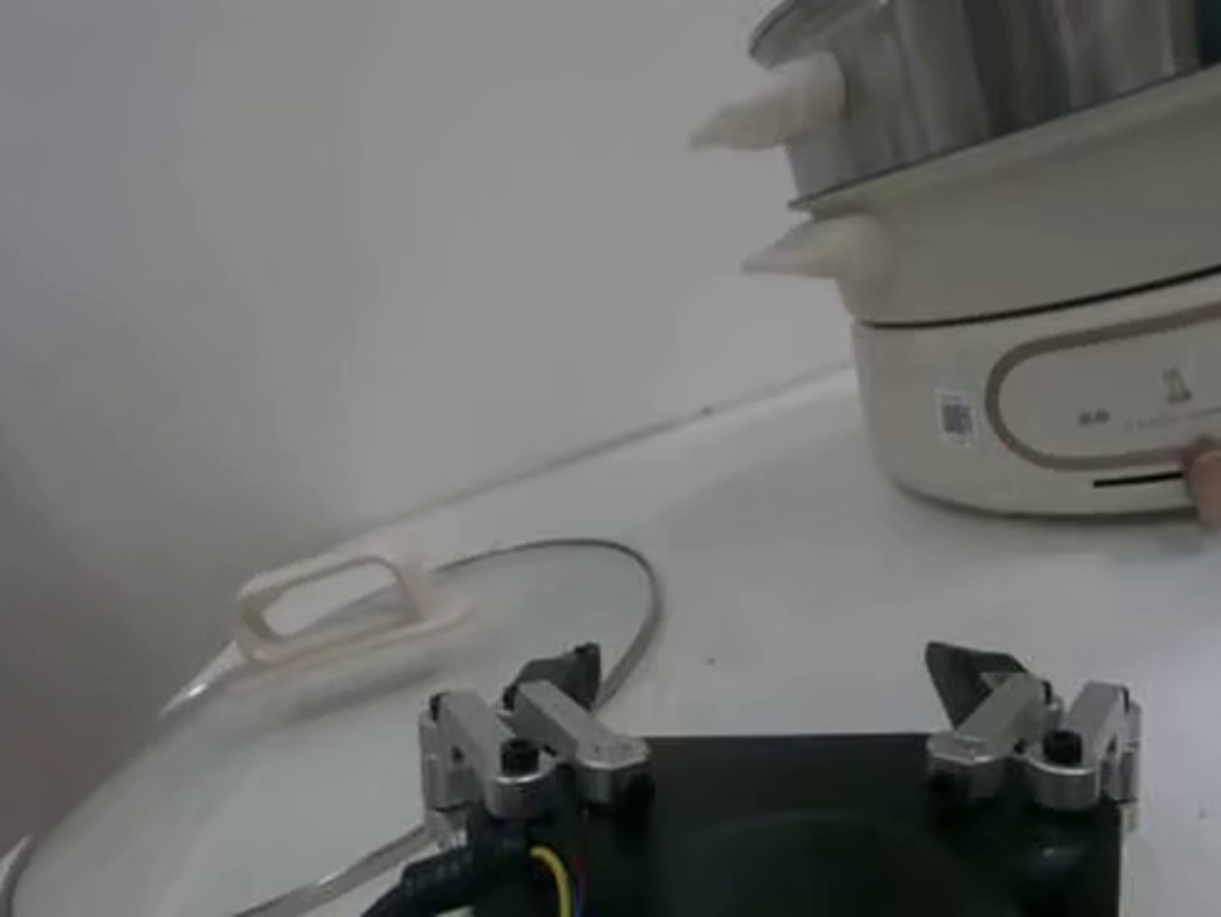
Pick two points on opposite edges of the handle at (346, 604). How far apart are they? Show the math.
Real size ≈ 4.4 cm
Edge pixels: (334, 551), (356, 643)
Apparent size = sqrt((356 - 334)^2 + (643 - 551)^2) = 95 px
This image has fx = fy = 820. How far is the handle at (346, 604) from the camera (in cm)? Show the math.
Depth = focal length * real size / apparent size = 820 * 4.4 / 95 = 38.0 cm
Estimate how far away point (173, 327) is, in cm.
65.3
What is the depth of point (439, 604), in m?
0.38
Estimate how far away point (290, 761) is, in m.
0.35
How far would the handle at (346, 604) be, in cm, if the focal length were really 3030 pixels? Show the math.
Depth = focal length * real size / apparent size = 3030 * 4.4 / 95 = 140.3 cm
